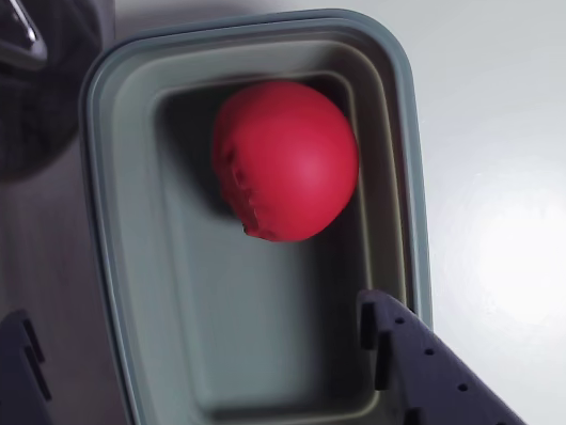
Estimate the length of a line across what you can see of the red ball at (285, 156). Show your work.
Real size ≈ 6.3 cm
Opposite edges: (285, 81), (285, 241)
Apparent size = 241 - 81 = 160 px
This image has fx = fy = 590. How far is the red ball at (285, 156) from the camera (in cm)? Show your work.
Depth = focal length × real size / apparent size = 590 × 6.3 / 160 = 23.2 cm
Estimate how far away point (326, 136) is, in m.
0.217
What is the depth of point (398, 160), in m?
0.209
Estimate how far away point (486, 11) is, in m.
0.296
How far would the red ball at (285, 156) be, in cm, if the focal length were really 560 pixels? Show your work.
Depth = focal length × real size / apparent size = 560 × 6.3 / 160 = 22.1 cm
